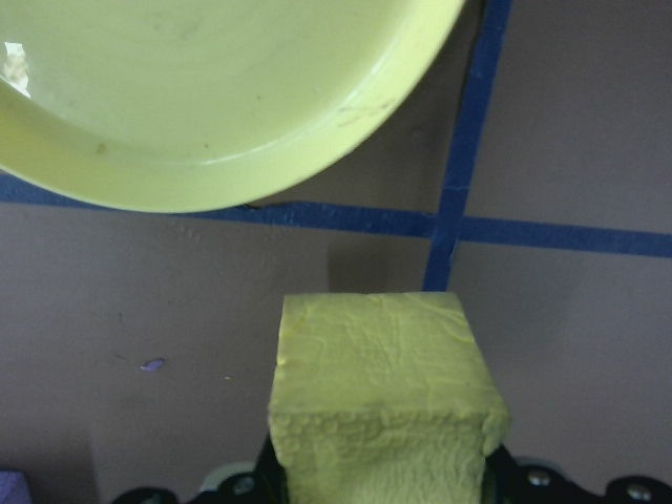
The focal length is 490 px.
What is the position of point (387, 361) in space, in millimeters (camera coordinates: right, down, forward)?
(13, 30, 131)

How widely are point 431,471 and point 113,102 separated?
5.68 inches

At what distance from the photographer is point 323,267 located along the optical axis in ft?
0.613

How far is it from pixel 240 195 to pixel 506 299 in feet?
0.374

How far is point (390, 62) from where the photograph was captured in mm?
146

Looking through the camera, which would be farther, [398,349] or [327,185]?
[327,185]

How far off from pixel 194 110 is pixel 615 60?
0.140 meters

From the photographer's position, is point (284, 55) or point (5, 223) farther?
point (5, 223)

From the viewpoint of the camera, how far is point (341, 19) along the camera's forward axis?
0.147 m

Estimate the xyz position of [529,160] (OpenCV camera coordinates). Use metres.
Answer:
(0.068, -0.033, 0.174)

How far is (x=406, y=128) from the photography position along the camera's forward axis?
0.549 ft

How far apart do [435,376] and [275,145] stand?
8.7cm

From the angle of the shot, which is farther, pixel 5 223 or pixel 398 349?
pixel 5 223

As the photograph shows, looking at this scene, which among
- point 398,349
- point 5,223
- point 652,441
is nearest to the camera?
point 398,349

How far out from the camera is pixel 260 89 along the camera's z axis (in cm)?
15.5

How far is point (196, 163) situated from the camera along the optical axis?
0.160 meters

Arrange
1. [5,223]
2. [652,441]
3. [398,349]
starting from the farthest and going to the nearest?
1. [652,441]
2. [5,223]
3. [398,349]

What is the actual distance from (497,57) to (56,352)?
7.85 inches

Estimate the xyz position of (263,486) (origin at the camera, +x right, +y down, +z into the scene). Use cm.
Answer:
(-1.8, 5.4, 11.0)

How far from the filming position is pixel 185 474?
8.88 inches

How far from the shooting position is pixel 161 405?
209 mm

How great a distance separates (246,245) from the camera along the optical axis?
18.1cm

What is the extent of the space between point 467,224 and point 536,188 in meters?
0.028
